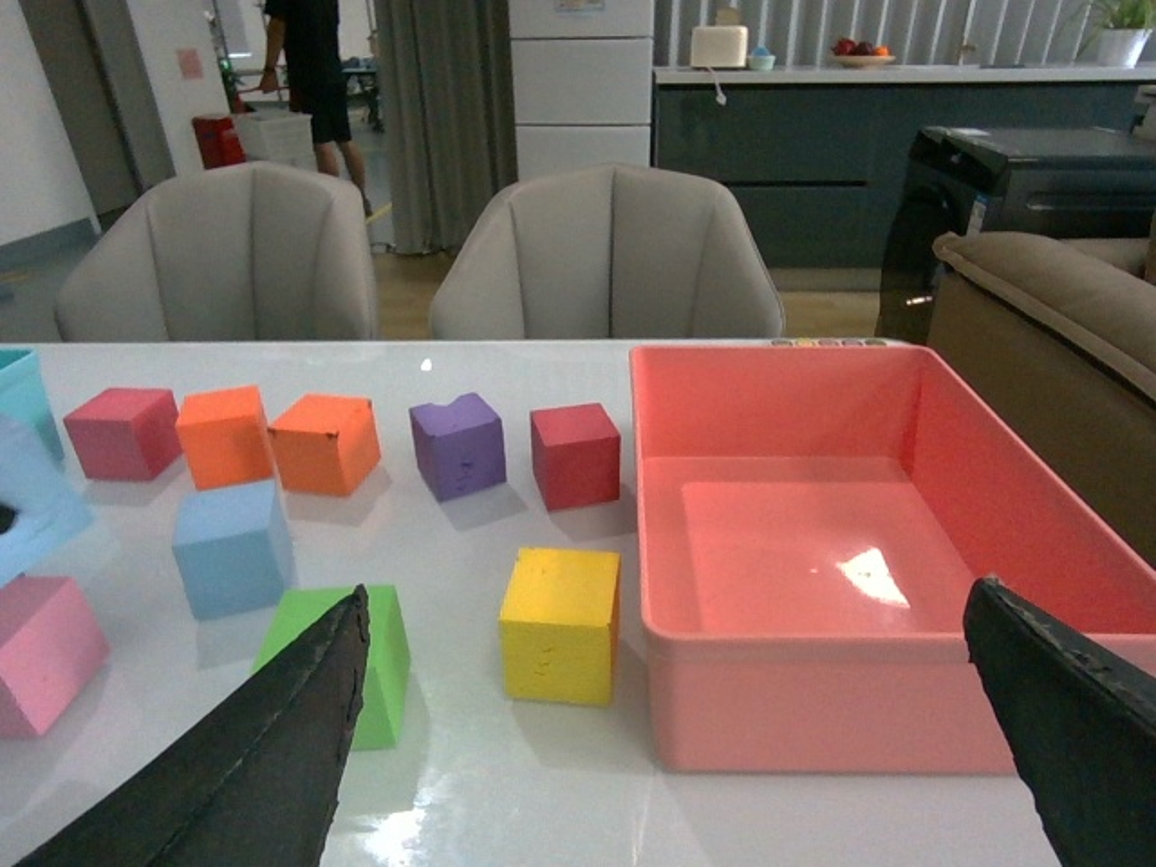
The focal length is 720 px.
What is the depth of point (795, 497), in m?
0.575
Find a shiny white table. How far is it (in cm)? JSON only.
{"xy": [524, 775], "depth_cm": 36.7}
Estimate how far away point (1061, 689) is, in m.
0.080
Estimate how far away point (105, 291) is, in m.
1.054
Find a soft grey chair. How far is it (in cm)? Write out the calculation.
Location: (217, 255)
Opposite edges: (90, 252), (368, 250)
Apparent span = sqrt((368 - 90)^2 + (252 - 250)^2) = 278 px
True span: about 42.3 cm
Distance = focal length * true span / apparent span = 720 * 42.3 / 278 = 109.6 cm
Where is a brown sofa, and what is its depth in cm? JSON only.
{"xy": [1057, 326], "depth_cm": 123.0}
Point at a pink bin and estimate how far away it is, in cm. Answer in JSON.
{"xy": [813, 705], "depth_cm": 32.6}
